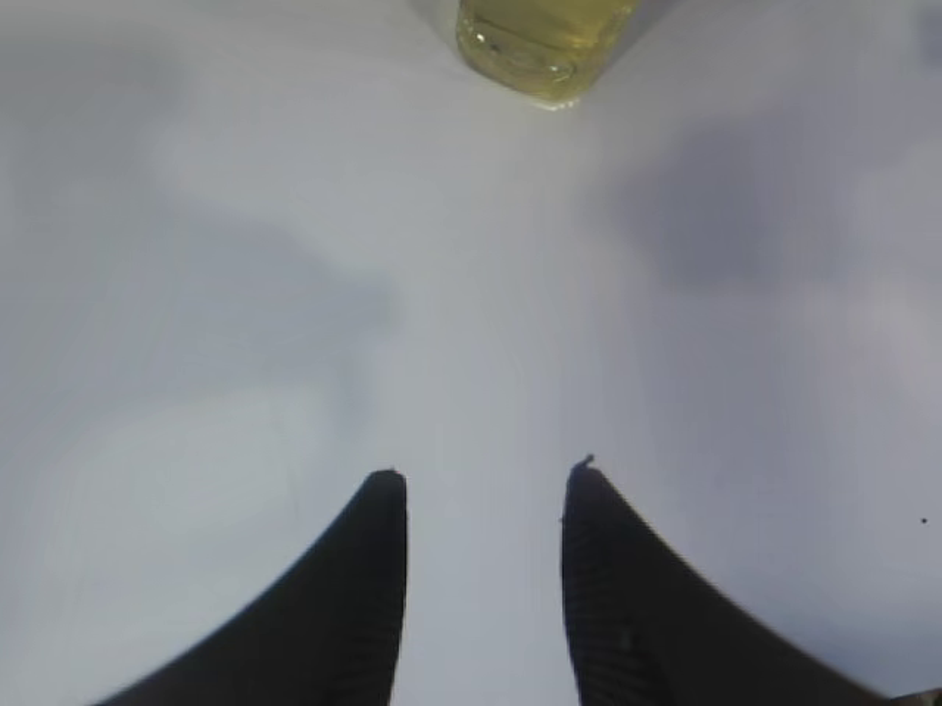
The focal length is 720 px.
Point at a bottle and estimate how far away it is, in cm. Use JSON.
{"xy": [540, 47], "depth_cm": 27.9}
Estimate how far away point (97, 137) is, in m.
0.290
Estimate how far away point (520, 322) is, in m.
0.297
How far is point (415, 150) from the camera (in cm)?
29.9
